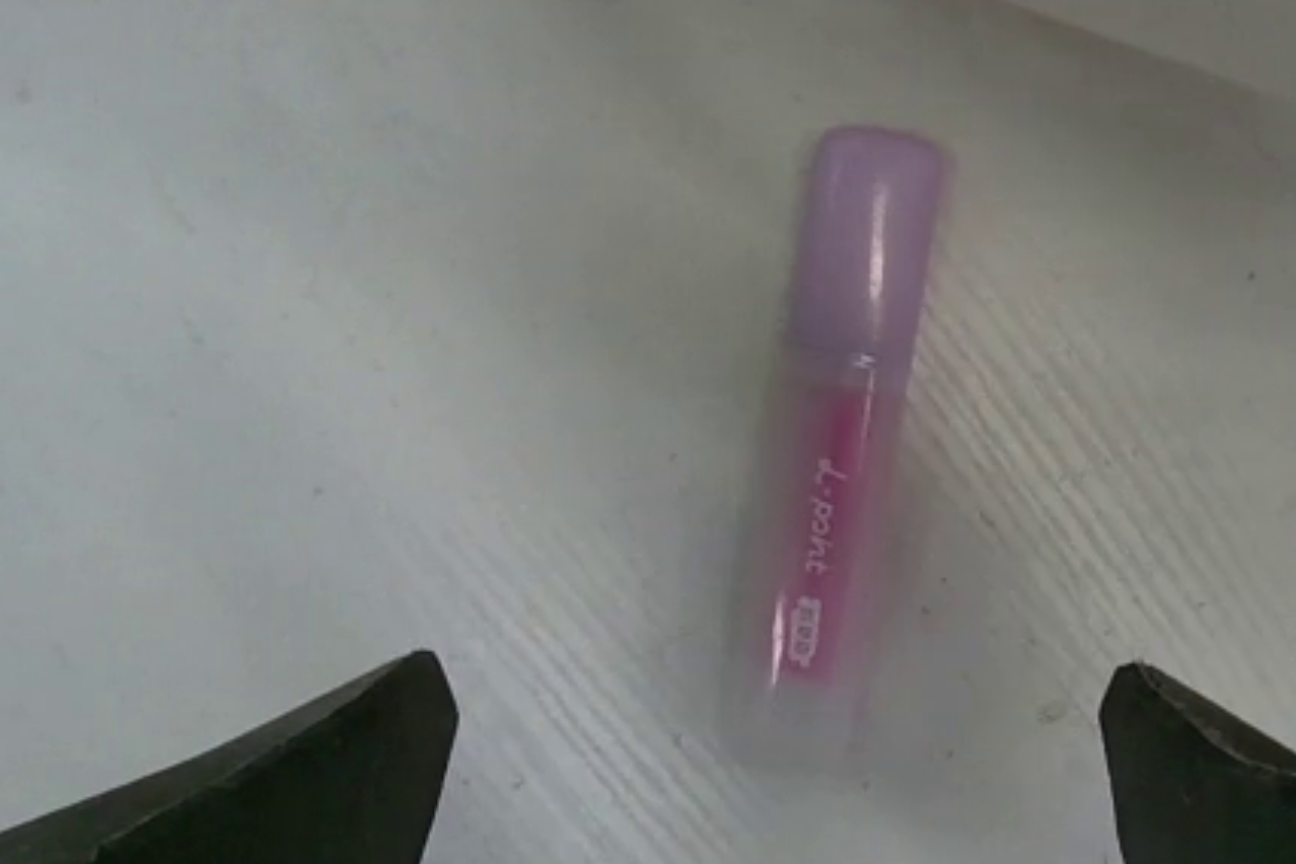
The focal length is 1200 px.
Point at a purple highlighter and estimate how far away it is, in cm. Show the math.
Location: (874, 190)
Endpoints: (786, 754), (883, 131)
Size in the image = √((883 − 786)² + (754 − 131)²) = 631 px
Real size ≈ 11.8 cm
Depth = focal length × real size ÷ size in the image = 1200 × 11.8 ÷ 631 = 22.4 cm
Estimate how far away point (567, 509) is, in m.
0.233
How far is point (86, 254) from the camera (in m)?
0.233
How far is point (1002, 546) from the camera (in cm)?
23.1
